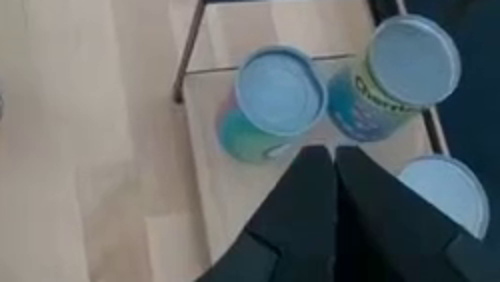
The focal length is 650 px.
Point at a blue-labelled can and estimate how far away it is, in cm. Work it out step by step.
Position in the image: (401, 79)
Opposite edges: (364, 53), (420, 109)
Apparent size = √((420 - 364)² + (109 - 53)²) = 79 px
Real size ≈ 5.5 cm
Distance from the camera = focal length · real size / apparent size = 650 · 5.5 / 79 = 45.3 cm
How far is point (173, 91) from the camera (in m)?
0.555
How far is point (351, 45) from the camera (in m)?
0.608
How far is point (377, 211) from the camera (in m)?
0.079
